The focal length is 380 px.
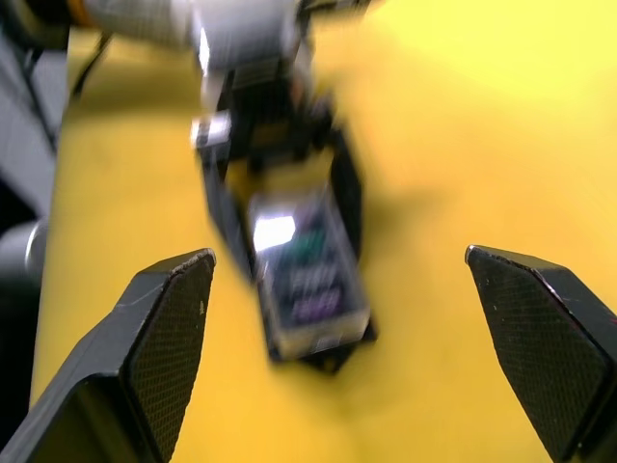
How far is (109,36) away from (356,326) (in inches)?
9.97

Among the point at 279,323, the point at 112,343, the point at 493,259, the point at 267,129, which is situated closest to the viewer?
the point at 112,343

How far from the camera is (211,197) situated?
0.675ft

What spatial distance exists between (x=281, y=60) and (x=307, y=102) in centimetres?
3.9

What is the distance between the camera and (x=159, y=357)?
0.218ft

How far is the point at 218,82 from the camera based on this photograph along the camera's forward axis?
0.557ft

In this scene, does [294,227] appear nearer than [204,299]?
No

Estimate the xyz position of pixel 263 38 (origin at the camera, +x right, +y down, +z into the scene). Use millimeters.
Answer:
(-19, -78, 154)

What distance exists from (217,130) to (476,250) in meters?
0.15

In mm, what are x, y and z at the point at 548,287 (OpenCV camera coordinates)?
(46, 11, 71)

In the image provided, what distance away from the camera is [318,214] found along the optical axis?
0.567ft

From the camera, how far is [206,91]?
19.1 centimetres

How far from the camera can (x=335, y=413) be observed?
0.529ft

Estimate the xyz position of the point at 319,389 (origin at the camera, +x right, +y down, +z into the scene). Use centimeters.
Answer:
(0.5, 7.2, 16.7)

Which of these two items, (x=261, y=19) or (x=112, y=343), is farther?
(x=261, y=19)

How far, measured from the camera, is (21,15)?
24.6cm

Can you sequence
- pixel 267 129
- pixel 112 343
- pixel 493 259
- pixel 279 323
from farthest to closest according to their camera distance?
1. pixel 267 129
2. pixel 279 323
3. pixel 493 259
4. pixel 112 343

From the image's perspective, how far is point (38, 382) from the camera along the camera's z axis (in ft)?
0.57

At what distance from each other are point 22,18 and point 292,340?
0.28m

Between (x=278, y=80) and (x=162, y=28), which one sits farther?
(x=162, y=28)

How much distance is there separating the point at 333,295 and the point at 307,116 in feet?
0.32

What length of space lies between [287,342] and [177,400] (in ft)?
0.25

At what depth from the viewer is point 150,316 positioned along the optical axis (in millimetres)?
65
